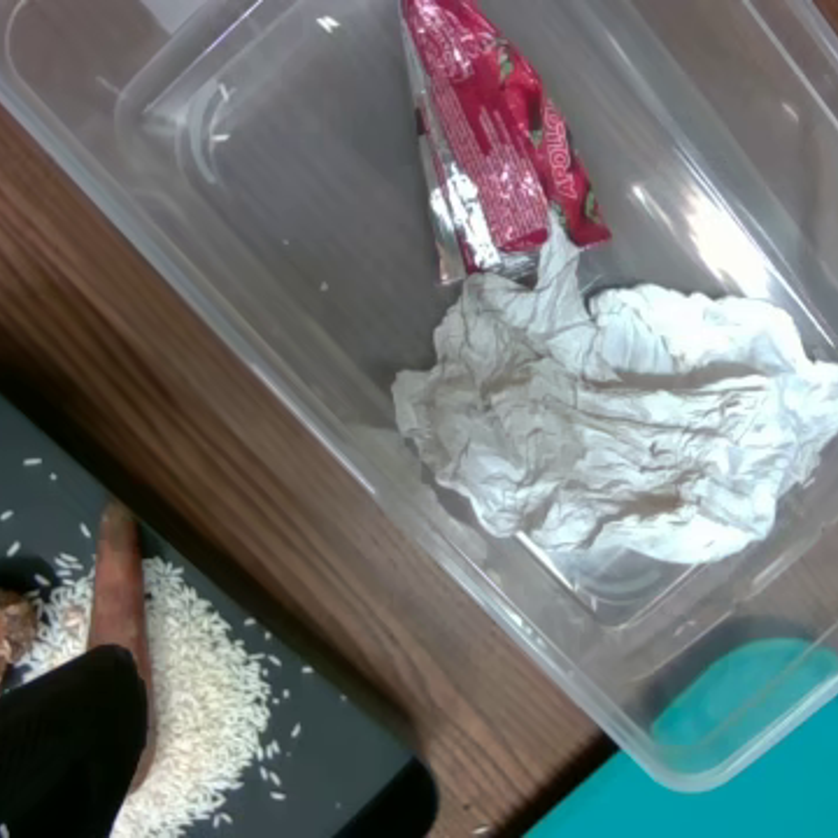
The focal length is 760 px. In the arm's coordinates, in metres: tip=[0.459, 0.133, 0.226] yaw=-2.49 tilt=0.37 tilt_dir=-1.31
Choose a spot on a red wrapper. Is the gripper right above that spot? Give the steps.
Red wrapper: at (508, 175)
Where the gripper would land: (432, 454)
Offset right in the picture ≈ 0.028 m
Offset up in the picture ≈ 0.102 m
Picture right, in the arm's axes = (cos(yaw), sin(yaw)) = (cos(-2.49), sin(-2.49)) = (-0.795, -0.606)
Picture up, in the arm's axes = (-sin(yaw), cos(yaw)) = (0.606, -0.795)
Move = offset right · picture right + offset up · picture up = 0.028 · (-0.795, -0.606) + 0.102 · (0.606, -0.795) = (0.040, -0.098) m
Goal = tip + move = (0.459, 0.133) + (0.040, -0.098) = (0.499, 0.035) m
Distance to move = √(0.040² + (-0.098)²) = 0.106 m
Lined up (within 0.02 m)? 0.106 ≥ 0.02, so no
